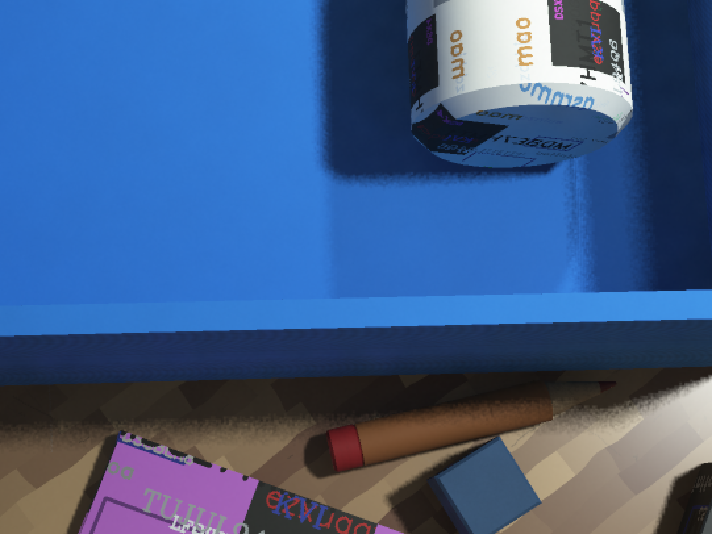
**Question:** From where this photo was taken, how far away is the cube at (483, 491)?
[A] 7.7 inches [B] 17.0 inches [C] 11.5 inches [D] 5.2 inches
**Answer:** B

**Question:** What is the distance between the camera and the marker at (456, 421)?
[A] 17.7 inches [B] 9.4 inches
**Answer:** A

**Question:** How far would I have to move to get from the cube at (483, 491) to the marker at (456, 421) in a straight line?
[A] 2.2 inches [B] 1.3 inches [C] 3.7 inches
**Answer:** B

**Question:** I want to know how far the spot at (610, 220) is from the camera.
[A] 85.2 inches [B] 19.2 inches [C] 51.8 inches [D] 31.5 inches
**Answer:** B

**Question:** Say whether the spot at (612, 42) is located less than 40 inches from the camera that shot this.
[A] No [B] Yes
**Answer:** B

**Question:** how far away is the spot at (612, 42) from the spot at (706, 254)
[A] 4.5 inches [B] 19.1 inches [C] 39.6 inches [D] 9.2 inches
**Answer:** A

**Question:** What's the camera's distance to the spot at (706, 254)?
[A] 19.1 inches [B] 68.9 inches [C] 10.1 inches [D] 36.3 inches
**Answer:** A

